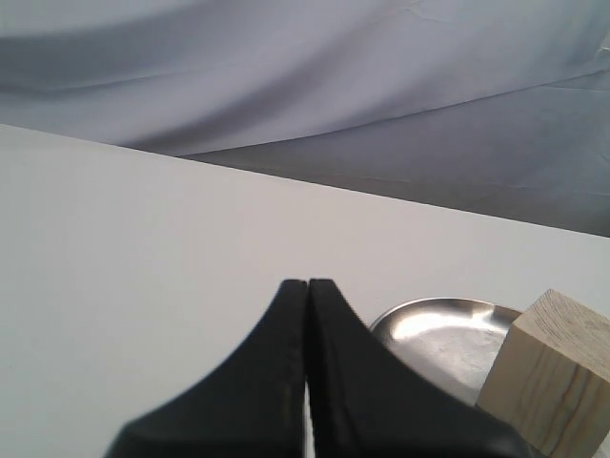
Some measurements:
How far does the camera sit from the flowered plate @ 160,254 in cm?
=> I'd need a view that shows the flowered plate, and this one doesn't.
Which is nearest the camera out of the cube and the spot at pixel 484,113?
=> The cube.
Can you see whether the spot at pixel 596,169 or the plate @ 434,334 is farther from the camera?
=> The spot at pixel 596,169.
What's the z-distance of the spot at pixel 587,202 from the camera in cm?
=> 100.2 cm.
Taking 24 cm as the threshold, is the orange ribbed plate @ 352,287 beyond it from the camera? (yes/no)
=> I don't see the orange ribbed plate anywhere in the frame.
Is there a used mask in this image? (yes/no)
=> No.
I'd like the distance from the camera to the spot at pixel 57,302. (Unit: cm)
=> 39.0 cm.
